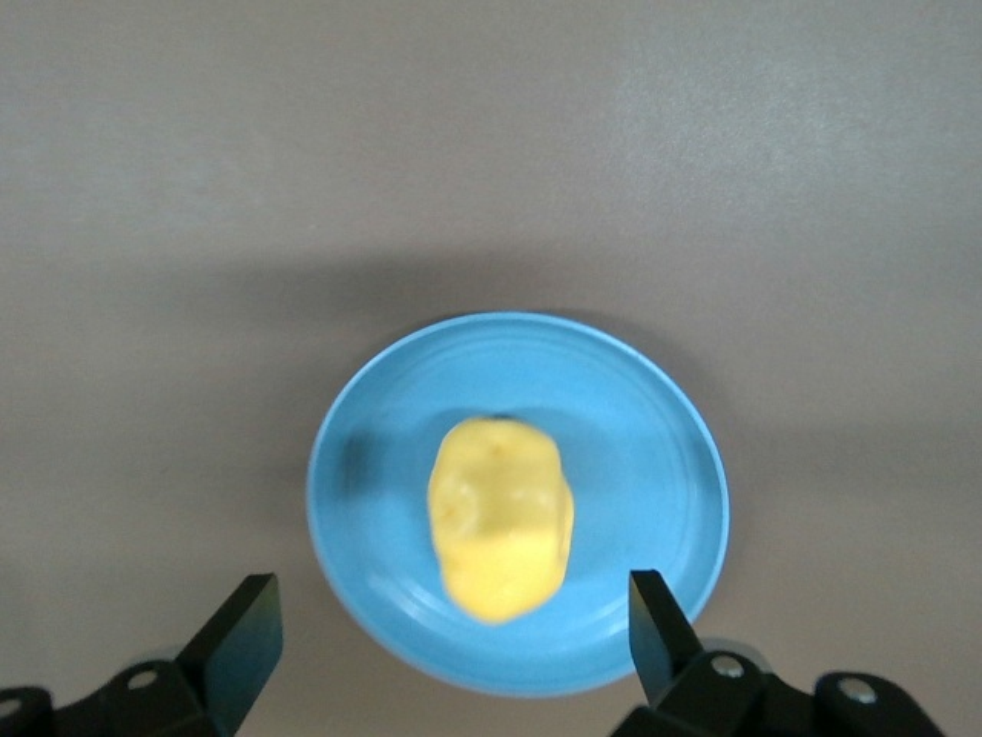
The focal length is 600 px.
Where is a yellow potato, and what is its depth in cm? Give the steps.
Pixel: (500, 515)
Opposite edges: (500, 418), (500, 622)
Size in pixels = 622 − 418 = 204 px
Actual size ≈ 8.8 cm
Depth = focal length × actual size / size in pixels = 600 × 8.8 / 204 = 25.9 cm
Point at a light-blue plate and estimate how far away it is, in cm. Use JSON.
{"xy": [652, 446], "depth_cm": 27.0}
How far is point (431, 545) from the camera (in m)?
0.306
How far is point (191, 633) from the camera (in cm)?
35.1
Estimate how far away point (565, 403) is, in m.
0.274
